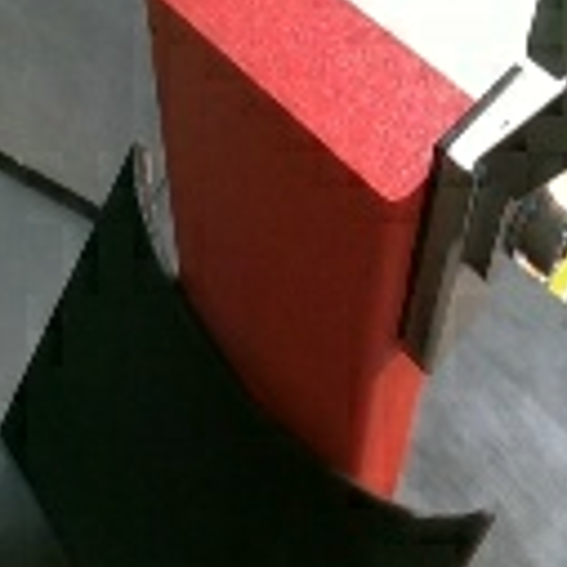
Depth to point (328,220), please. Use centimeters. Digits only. 11.4
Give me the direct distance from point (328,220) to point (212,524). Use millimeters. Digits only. 71
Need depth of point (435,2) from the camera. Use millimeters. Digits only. 688
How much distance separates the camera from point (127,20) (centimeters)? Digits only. 51.1
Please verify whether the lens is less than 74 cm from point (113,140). yes
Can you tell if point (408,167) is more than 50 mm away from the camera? yes
